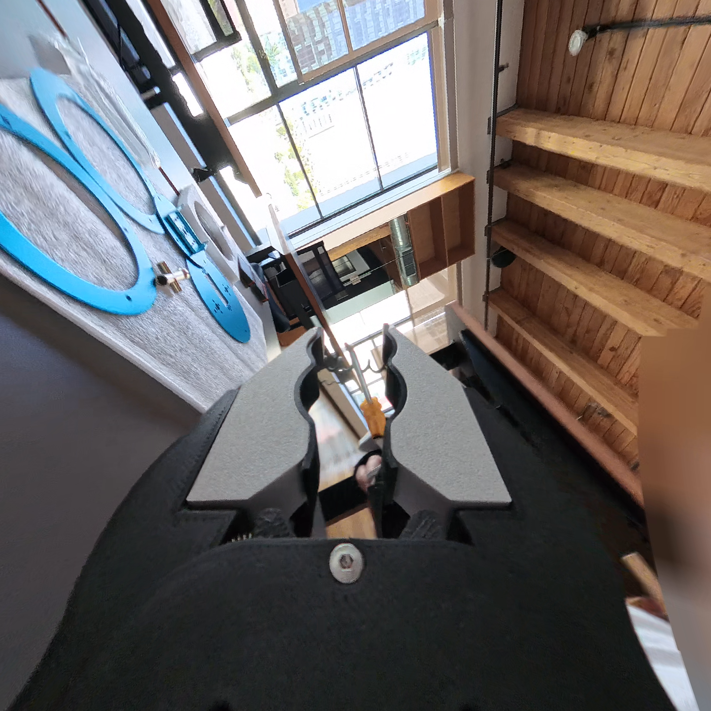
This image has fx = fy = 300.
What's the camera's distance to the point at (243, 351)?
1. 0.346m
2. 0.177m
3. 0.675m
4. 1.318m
1
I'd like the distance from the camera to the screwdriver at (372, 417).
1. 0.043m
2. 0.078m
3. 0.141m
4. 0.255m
4
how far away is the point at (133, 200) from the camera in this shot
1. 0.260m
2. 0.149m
1
